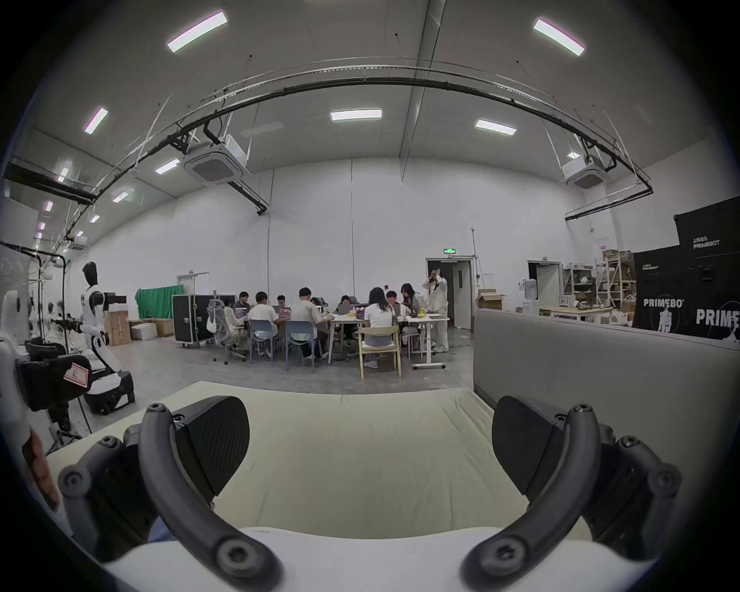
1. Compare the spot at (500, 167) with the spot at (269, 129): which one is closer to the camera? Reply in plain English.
Closer: the spot at (269, 129)
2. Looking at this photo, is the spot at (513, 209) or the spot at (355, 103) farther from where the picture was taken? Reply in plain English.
The spot at (513, 209), it's more distant.
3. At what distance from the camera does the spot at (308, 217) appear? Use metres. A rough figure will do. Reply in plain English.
I'd estimate 6.1 m.
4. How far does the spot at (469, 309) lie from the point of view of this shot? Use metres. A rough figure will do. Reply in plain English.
Close to 6.4 m.
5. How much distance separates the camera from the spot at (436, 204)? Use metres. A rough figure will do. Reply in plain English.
Approximately 6.1 m.
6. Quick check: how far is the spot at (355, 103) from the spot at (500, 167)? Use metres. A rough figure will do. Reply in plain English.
approx 5.6 m
